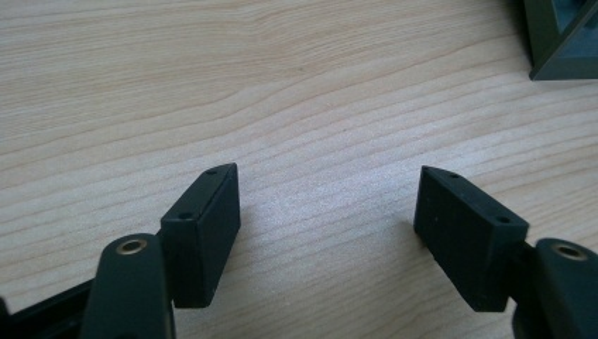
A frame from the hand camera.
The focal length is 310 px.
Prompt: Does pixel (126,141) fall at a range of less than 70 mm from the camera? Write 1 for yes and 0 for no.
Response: 0

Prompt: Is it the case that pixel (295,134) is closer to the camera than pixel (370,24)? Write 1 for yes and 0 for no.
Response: 1

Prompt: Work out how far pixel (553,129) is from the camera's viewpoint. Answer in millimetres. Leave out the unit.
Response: 134

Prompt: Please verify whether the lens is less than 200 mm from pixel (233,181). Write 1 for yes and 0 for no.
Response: 1

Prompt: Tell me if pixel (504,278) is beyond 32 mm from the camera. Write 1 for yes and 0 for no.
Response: 1

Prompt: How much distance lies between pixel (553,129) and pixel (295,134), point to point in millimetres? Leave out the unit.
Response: 114

